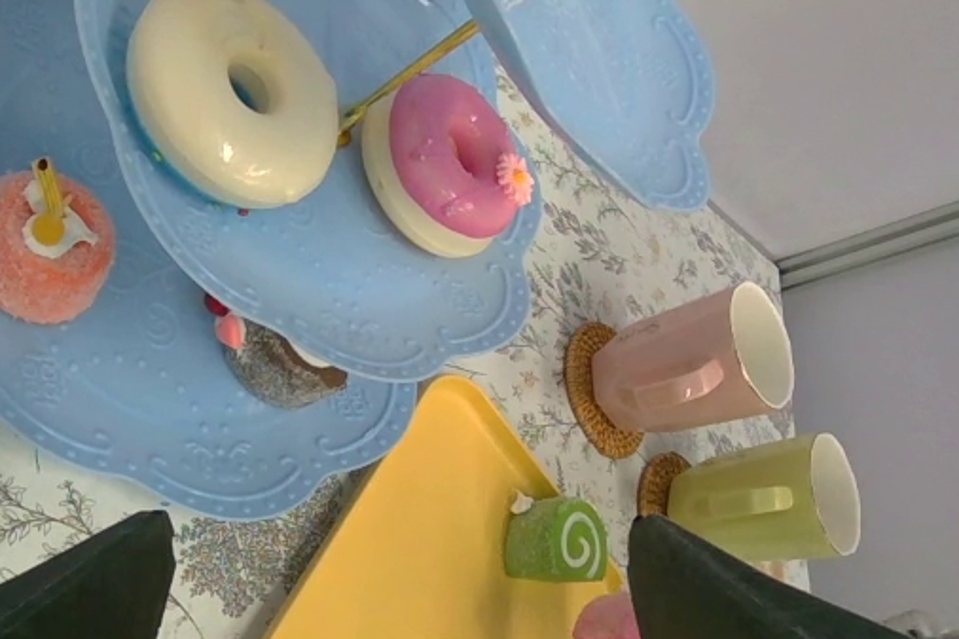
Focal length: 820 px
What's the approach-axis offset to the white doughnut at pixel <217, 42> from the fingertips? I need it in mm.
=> ~143mm
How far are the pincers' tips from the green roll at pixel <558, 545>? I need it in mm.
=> ~319mm
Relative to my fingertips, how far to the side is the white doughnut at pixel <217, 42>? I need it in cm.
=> left: 5.2cm
